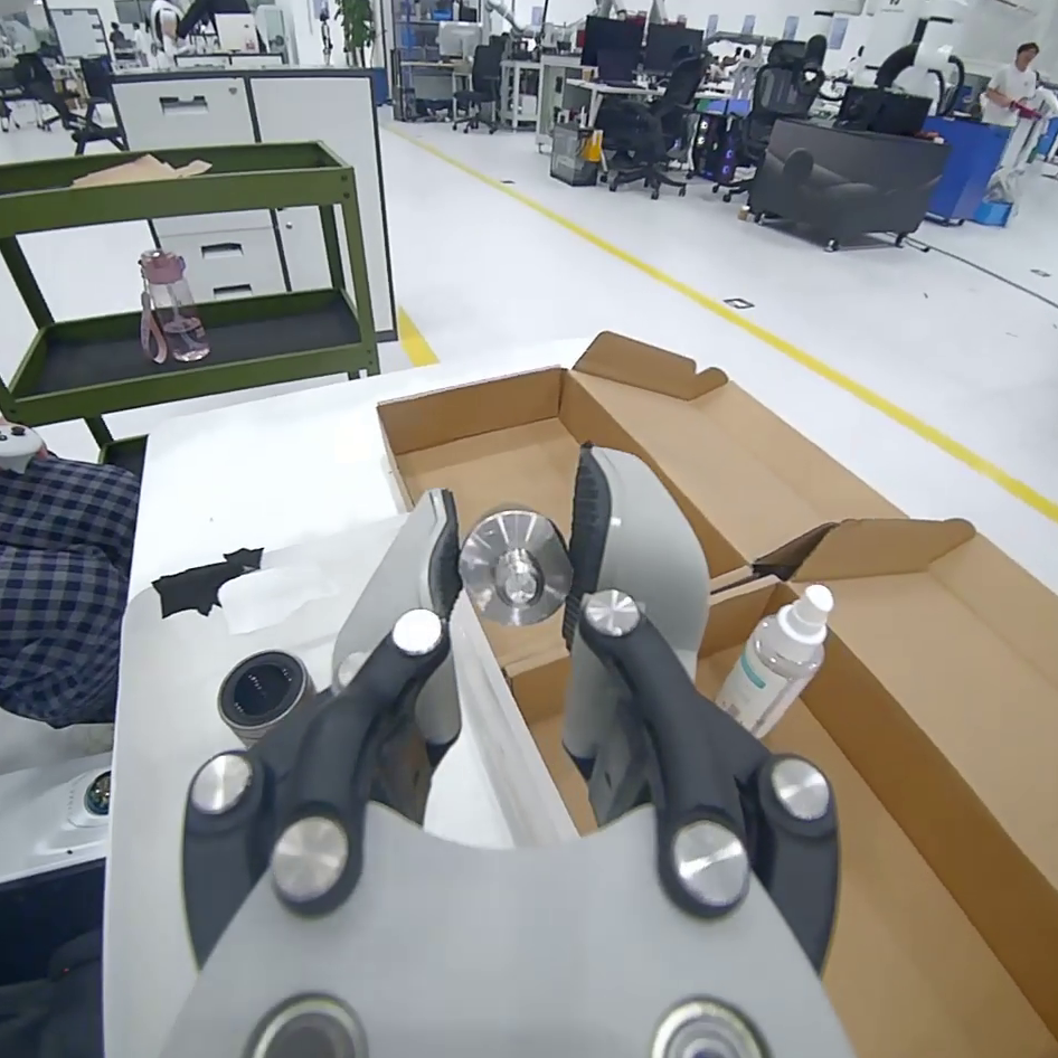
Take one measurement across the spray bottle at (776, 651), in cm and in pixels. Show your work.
Actual size ≈ 4.2 cm
Opposite edges: (751, 633), (812, 677)
Size in pixels = √((812 - 751)² + (677 - 633)²) = 75 px
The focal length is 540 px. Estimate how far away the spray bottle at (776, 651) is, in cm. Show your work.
Distance from the camera = focal length · actual size / size in pixels = 540 · 4.2 / 75 = 30.2 cm
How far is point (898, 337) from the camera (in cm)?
234.6
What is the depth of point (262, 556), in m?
0.35
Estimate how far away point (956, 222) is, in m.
4.12
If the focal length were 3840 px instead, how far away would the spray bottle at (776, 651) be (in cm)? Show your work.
Distance from the camera = focal length · actual size / size in pixels = 3840 · 4.2 / 75 = 215.0 cm
